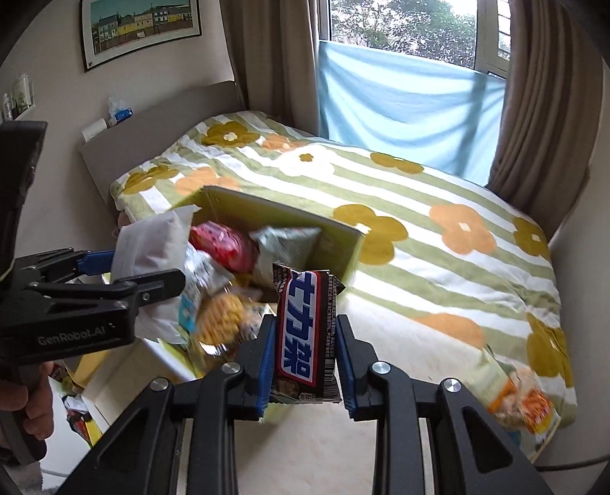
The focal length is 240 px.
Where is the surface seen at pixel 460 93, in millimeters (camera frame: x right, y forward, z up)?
(819, 881, 835)

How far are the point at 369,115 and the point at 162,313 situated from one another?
1.498 meters

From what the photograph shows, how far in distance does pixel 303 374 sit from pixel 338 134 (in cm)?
161.5

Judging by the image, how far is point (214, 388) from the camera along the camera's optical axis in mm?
61

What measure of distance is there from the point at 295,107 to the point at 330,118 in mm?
236

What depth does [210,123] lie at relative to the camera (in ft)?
3.937

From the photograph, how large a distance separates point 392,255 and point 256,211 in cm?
46.2

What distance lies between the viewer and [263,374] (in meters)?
0.072

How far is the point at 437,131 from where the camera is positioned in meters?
1.104

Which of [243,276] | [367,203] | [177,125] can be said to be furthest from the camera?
[177,125]

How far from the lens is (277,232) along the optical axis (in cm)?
33.5

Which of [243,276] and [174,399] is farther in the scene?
[243,276]

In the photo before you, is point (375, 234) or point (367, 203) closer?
point (375, 234)

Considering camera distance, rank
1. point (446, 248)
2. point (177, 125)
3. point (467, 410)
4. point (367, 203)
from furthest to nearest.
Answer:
point (177, 125), point (367, 203), point (446, 248), point (467, 410)

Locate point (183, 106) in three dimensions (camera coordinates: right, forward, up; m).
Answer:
(-0.695, 1.084, 0.832)

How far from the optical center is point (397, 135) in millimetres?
1260

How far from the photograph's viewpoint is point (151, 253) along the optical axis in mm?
139

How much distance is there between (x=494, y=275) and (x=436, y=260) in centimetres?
23.0

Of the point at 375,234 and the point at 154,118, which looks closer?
the point at 375,234

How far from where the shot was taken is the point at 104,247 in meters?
0.900

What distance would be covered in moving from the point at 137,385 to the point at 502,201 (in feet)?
4.710

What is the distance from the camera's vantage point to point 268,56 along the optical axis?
3.728 ft

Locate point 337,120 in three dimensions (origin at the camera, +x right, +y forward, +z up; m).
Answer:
(0.210, 1.411, 0.833)
